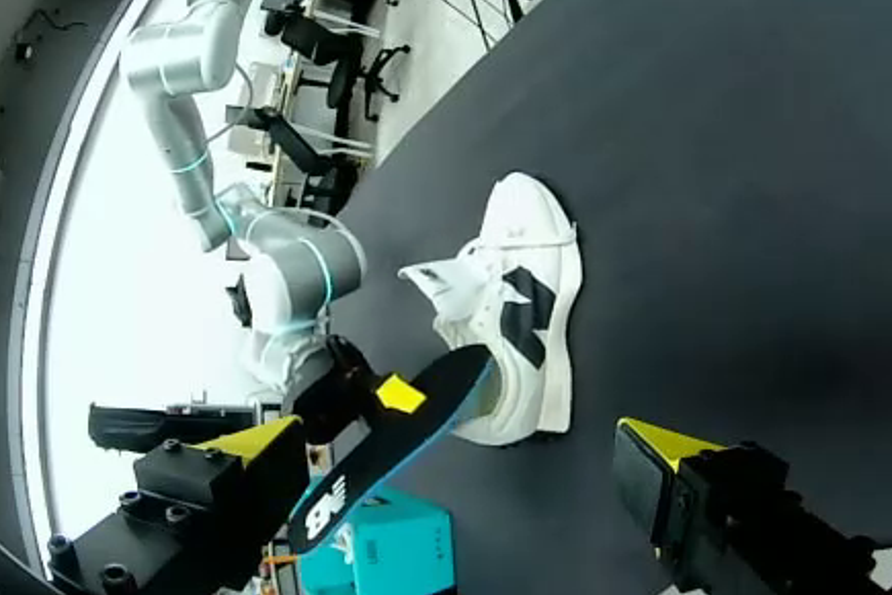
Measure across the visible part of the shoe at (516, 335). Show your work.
Actual span ~ 21.7 cm
Endpoints: (480, 232), (550, 432)
Span in pixels = sqrt((550 - 480)**2 + (432 - 232)**2) = 212 px
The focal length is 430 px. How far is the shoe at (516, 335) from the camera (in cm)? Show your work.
Depth = focal length * actual span / span in pixels = 430 * 21.7 / 212 = 44.0 cm
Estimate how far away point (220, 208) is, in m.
0.652
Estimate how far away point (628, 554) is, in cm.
32.0
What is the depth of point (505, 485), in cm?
48.2
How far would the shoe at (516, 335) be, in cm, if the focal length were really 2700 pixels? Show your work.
Depth = focal length * actual span / span in pixels = 2700 * 21.7 / 212 = 276.4 cm
